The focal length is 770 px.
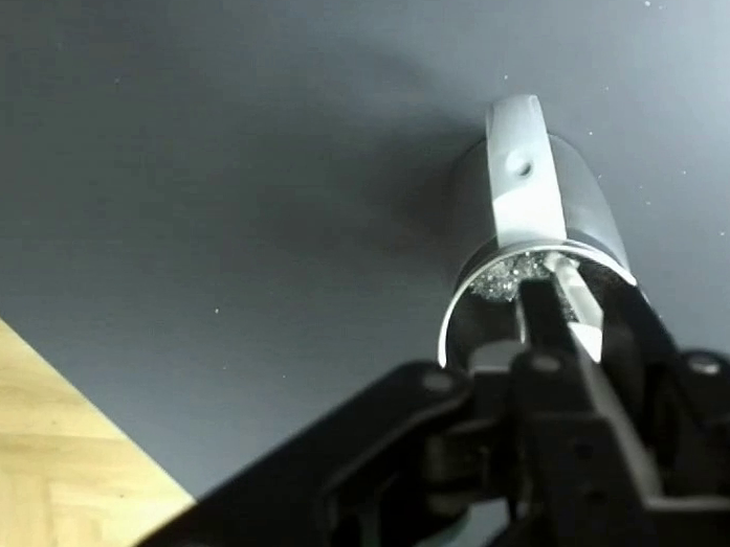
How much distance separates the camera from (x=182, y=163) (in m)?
0.53

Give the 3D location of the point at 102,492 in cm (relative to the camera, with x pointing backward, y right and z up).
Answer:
(-160.0, -51.4, -43.2)

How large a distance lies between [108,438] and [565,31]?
52.53 inches

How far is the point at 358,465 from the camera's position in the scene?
101mm

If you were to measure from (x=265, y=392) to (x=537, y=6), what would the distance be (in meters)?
0.33

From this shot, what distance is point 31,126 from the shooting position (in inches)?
21.12

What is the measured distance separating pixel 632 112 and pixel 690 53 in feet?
0.16

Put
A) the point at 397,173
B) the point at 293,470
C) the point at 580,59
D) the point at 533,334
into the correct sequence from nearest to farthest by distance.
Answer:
1. the point at 293,470
2. the point at 533,334
3. the point at 580,59
4. the point at 397,173

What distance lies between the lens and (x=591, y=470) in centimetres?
9.2

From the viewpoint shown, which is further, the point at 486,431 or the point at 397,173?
the point at 397,173

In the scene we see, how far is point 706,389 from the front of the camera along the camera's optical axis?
0.383 ft

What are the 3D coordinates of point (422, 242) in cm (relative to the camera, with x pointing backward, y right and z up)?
(-52.5, 4.0, 2.2)

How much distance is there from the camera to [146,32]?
0.50 metres

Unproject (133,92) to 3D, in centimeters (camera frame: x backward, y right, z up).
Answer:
(-51.8, -15.0, 11.9)

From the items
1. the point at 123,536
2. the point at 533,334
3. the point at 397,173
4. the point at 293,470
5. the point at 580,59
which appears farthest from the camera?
the point at 123,536

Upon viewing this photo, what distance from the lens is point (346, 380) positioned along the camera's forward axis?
571 mm

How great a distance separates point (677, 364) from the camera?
125mm

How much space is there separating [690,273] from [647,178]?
2.95 inches

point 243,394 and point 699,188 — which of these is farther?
point 243,394

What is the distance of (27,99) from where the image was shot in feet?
1.74

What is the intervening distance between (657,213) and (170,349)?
0.36 metres

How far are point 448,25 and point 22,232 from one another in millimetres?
329

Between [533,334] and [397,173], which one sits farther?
[397,173]
